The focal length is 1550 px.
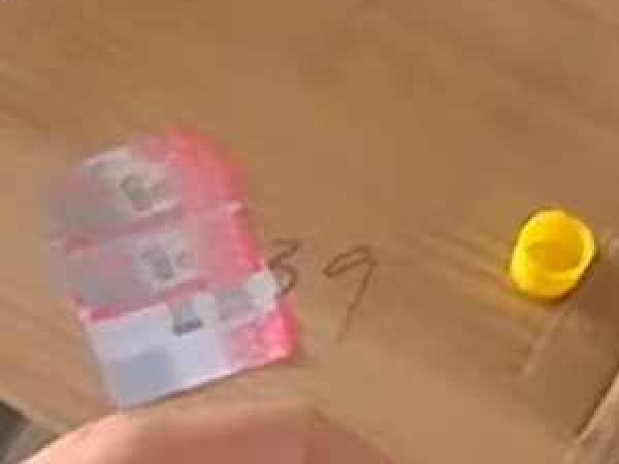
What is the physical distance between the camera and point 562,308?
0.686 meters

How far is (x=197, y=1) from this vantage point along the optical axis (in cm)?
74.7

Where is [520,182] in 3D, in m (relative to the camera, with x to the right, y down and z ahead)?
(0.096, -0.022, 0.712)

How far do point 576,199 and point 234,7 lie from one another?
186 mm

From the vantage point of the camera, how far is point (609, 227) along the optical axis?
27.56 inches

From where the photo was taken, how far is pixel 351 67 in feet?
2.406

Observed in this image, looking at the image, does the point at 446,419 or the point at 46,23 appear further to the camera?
the point at 46,23

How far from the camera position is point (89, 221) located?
0.702 metres

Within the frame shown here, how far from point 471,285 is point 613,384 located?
2.95 inches

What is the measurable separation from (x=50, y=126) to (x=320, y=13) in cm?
13.9

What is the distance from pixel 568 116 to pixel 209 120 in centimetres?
16.6

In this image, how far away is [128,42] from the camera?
741mm

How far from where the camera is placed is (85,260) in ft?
2.273

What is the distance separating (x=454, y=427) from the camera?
0.664 metres

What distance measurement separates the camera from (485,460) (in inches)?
25.88

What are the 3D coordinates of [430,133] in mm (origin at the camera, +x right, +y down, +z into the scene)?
(55, -46, 721)

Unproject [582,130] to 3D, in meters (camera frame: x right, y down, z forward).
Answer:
(0.125, -0.046, 0.721)

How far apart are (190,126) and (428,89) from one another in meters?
0.112

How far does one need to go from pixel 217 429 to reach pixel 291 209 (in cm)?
35.2

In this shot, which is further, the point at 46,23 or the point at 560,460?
the point at 46,23
